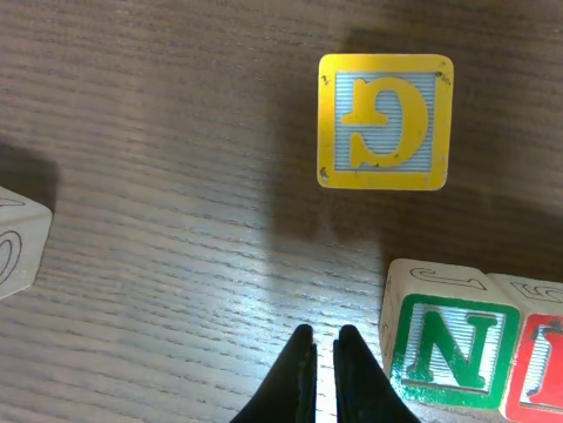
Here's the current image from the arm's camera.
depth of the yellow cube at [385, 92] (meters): 0.09
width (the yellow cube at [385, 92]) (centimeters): 3
